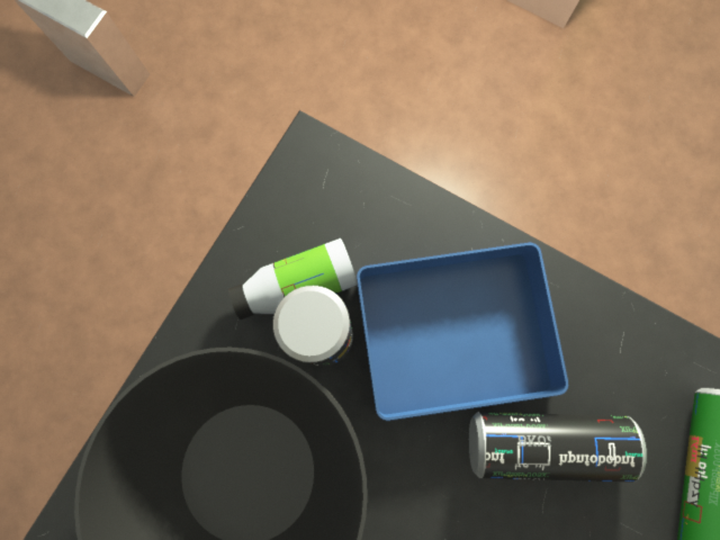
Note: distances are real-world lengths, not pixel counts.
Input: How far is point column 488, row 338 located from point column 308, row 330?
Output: 0.201 m
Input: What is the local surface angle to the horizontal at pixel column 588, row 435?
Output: 26°
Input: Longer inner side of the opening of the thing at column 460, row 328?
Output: 0.157 m
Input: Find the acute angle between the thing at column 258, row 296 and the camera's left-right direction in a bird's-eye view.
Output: 21°
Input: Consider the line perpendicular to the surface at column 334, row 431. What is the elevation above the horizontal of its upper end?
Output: 30°
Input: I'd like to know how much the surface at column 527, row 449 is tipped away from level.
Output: 0°
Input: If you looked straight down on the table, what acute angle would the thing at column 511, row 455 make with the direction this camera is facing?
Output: 87°
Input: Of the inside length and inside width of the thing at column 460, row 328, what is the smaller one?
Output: 0.127 m
